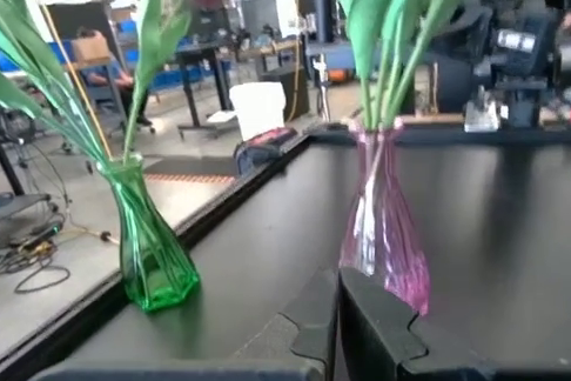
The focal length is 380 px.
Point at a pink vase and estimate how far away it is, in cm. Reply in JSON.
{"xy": [382, 251], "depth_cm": 24.9}
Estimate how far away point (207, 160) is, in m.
3.386
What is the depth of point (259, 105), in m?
3.044
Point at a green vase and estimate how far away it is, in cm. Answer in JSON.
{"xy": [160, 274], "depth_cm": 33.1}
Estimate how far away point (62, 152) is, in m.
4.032
